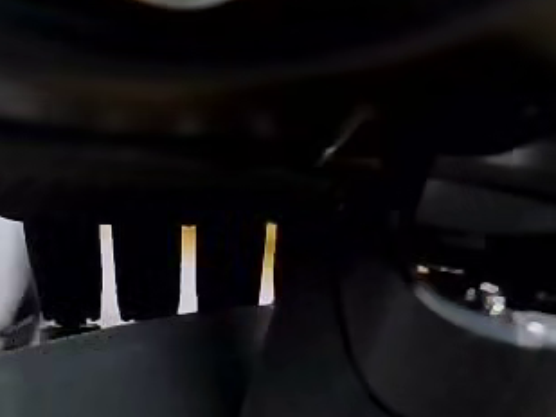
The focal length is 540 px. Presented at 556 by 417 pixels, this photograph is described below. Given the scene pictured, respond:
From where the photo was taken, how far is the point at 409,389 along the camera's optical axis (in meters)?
0.06

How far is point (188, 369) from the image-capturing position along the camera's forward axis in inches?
3.16

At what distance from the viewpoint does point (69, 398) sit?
0.269 feet

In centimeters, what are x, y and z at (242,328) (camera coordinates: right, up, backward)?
(-0.5, -1.8, -8.1)

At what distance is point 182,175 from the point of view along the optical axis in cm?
6.5

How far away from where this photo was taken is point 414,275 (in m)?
0.07

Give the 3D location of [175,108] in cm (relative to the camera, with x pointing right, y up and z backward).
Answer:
(-1.1, 1.0, -6.0)

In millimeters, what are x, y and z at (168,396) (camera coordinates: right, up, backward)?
(-17, -29, -80)

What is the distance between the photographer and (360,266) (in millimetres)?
67

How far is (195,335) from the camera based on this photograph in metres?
0.08

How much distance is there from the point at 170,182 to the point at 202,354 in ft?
0.10

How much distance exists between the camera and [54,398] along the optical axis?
0.08m

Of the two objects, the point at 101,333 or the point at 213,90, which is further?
the point at 101,333

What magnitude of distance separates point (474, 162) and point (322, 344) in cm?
2.7

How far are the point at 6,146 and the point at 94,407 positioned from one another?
0.04 m

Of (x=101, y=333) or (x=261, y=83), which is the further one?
(x=101, y=333)

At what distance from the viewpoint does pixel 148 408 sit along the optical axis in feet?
0.26

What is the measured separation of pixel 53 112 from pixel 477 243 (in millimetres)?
51

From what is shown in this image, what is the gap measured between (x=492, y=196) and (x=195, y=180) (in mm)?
34
